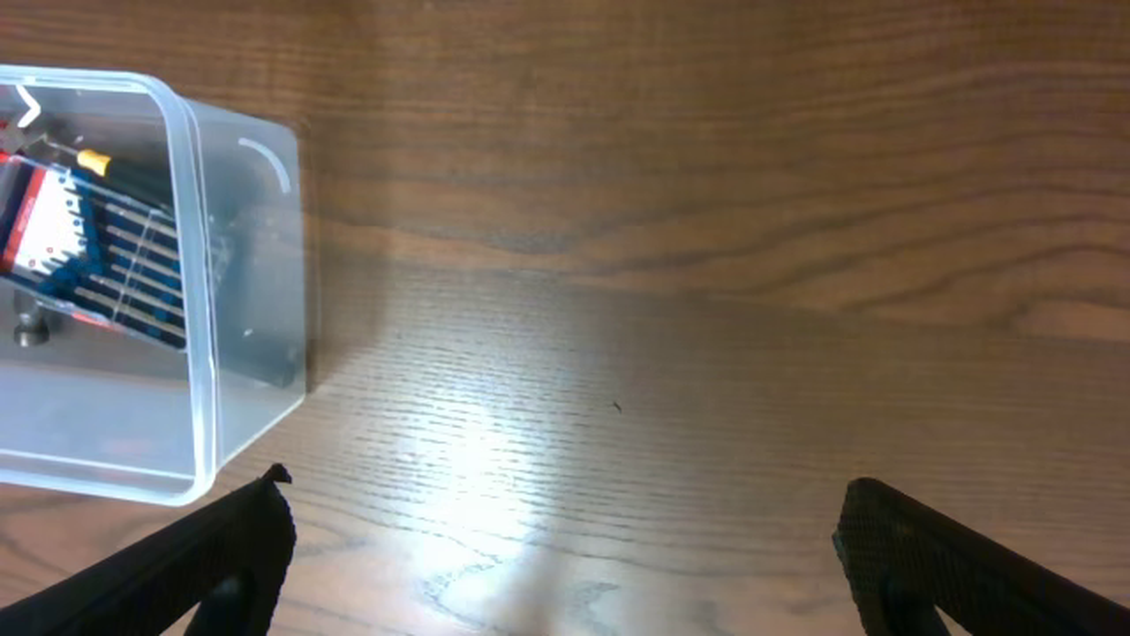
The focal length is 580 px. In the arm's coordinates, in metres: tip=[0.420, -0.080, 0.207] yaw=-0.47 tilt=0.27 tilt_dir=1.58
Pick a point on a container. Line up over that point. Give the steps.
Container: pixel (131, 408)
Spot straight below the gripper: (613, 304)
Offset right in the image ≈ -0.310 m
Offset up in the image ≈ -0.078 m
Image right, in the arm's axes = (cos(yaw), sin(yaw)) = (cos(-0.47), sin(-0.47)) = (0.892, -0.453)
Image up, in the arm's axes = (-sin(yaw), cos(yaw)) = (0.453, 0.892)
Move = offset right · image right + offset up · image up = -0.310 · (0.892, -0.453) + (-0.078) · (0.453, 0.892) = (-0.312, 0.071) m
Goal = tip + move = (0.420, -0.080) + (-0.312, 0.071) = (0.108, -0.009) m
Distance to move = √((-0.312)² + 0.071²) = 0.320 m
Lined up before the move (within 0.02 m)? 0.320 ≥ 0.02, so no
